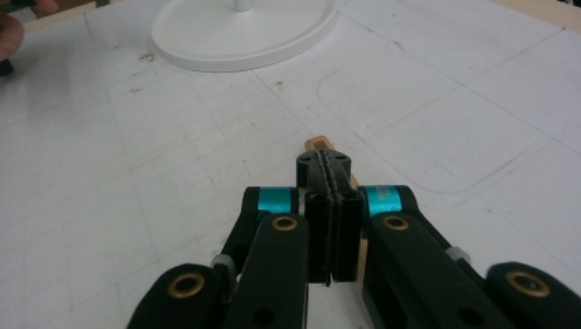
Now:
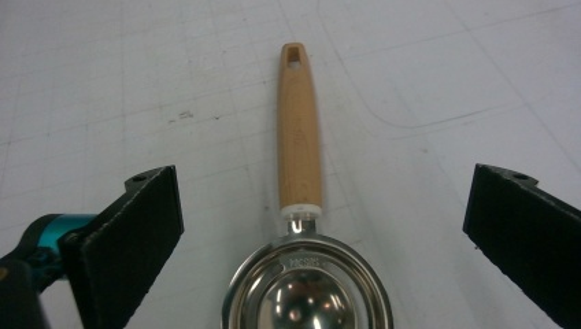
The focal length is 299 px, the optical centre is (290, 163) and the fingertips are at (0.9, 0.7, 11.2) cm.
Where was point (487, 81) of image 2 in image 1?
[505, 126]
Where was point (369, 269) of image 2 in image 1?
out of view
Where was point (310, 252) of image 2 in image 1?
out of view
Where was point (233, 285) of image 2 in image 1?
out of view
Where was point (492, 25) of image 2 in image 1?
[480, 76]
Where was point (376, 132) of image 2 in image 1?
[432, 204]
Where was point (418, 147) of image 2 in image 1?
[481, 209]
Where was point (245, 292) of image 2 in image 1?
out of view
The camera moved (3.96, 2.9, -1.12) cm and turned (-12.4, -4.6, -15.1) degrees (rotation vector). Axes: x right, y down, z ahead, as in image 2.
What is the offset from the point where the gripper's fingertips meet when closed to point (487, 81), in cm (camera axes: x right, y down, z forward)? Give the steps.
Same point in image 1: (505, 126)
Lens distortion: small
With the camera's turn undone = (505, 126) rotated by (12.4, 4.6, 15.1) degrees = (563, 121)
Parallax in x = 563 - 487 = 76 px
Pixels from centre = 563 - 290 = 273 px
Depth = (focal length * move right - pixels from centre * move ahead) / parallax = (299 * 3.96 - 273 * (-1.12)) / 76 = (1184.04 - (-305.76)) / 76 = 1489.8 / 76 = 19.6 cm
Right of the camera ~ 13.0 cm
Down from the camera ~ -5.5 cm
Offset = (right, down, depth) - fingertips = (13.0, -5.5, 19.6) - (0.9, 0.7, 11.2) = (12.1, -6.2, 8.4) cm
Would closing now pinch that exact spot? no
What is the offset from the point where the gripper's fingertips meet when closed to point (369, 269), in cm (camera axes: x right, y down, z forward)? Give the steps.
Same point in image 1: out of view, so can't triangulate
Depth by eye ~ 13.4 cm
Right of the camera = (x - centre x) * depth / focal length = (369 - 290) * 13.4 / 299 = 3.5 cm
Down from the camera = (y - centre y) * depth / focal length = (269 - 163) * 13.4 / 299 = 4.8 cm
Offset = (right, down, depth) - fingertips = (3.5, 4.8, 13.4) - (0.9, 0.7, 11.2) = (2.6, 4.1, 2.2) cm
Would closing now pinch that exact spot? no
